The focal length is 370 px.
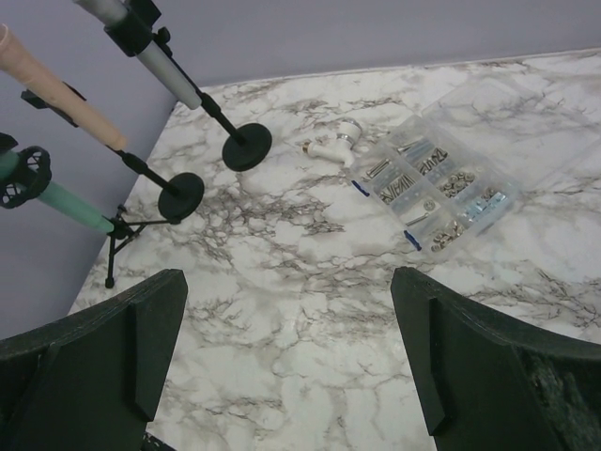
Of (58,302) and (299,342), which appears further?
(58,302)

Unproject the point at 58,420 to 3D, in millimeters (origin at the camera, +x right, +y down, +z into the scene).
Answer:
(-48, 38, 72)

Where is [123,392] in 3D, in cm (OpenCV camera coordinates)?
(-4.8, 4.4, 9.7)

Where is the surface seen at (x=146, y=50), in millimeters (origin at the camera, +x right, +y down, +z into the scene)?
(-208, -235, 483)

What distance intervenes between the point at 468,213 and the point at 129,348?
0.475 m

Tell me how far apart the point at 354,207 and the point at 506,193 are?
212 mm

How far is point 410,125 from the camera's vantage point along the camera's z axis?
586 mm

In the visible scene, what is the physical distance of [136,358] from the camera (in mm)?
104

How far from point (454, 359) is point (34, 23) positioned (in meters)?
0.915

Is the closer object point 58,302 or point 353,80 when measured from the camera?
point 353,80

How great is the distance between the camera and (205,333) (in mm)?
596

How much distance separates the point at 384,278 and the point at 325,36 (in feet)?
1.496

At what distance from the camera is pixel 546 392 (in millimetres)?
56

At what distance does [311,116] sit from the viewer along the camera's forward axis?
707 mm

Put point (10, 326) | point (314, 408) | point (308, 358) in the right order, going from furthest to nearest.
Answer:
point (10, 326) → point (308, 358) → point (314, 408)

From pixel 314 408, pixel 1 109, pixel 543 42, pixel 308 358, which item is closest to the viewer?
pixel 314 408

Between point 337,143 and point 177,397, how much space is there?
18.86 inches

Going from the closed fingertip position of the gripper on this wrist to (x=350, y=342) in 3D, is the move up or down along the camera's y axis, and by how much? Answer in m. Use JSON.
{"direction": "down", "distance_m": 0.134}

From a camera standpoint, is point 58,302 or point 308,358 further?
point 58,302

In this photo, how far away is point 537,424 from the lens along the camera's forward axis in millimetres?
61

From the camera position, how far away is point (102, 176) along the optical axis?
0.832 m

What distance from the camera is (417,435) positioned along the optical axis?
1.363ft

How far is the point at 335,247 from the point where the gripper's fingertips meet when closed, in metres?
0.418

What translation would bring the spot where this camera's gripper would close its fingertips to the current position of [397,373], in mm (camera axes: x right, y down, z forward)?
(123, 160, 303)

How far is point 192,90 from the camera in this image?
1.862 feet

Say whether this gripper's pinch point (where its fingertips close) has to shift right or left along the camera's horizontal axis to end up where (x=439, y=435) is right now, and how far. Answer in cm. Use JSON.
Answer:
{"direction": "right", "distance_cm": 4.4}

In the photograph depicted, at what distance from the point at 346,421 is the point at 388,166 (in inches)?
14.35
